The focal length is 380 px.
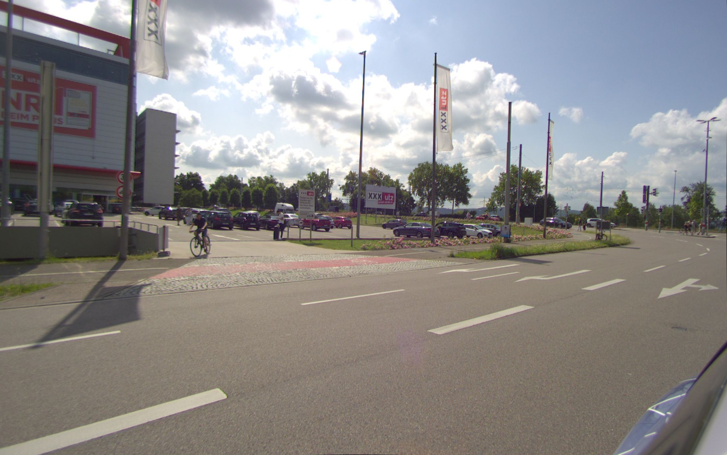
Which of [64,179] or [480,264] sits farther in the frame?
[64,179]

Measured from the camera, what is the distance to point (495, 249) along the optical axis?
17950 millimetres

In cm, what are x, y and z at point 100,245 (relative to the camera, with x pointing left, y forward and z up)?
(1183, 1721, -98)

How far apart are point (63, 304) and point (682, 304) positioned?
11737 millimetres

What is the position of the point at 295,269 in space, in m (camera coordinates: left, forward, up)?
(2.04, 12.02, -1.43)

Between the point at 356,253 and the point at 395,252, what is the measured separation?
81.1 inches

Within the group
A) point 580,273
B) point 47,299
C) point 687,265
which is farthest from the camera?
point 687,265

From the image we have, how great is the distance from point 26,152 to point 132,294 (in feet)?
213

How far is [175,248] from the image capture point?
16.0 meters

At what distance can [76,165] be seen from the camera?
58.5m

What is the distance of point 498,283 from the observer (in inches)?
400

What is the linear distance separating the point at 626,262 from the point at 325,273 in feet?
42.0

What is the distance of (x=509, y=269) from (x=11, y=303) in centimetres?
1342

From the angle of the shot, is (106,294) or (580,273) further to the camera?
(580,273)

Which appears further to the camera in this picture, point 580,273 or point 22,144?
point 22,144

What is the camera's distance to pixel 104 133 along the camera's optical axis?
60739mm

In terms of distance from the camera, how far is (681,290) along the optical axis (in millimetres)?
8865

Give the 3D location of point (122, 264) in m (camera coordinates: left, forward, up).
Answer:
(7.12, 11.34, -1.19)

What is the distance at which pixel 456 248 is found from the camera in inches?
834

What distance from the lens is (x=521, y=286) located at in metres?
9.51

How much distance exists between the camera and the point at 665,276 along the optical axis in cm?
1140

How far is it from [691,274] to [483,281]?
729 cm

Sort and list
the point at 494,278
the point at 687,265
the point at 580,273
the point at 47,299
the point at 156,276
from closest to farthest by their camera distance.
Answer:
1. the point at 47,299
2. the point at 156,276
3. the point at 494,278
4. the point at 580,273
5. the point at 687,265
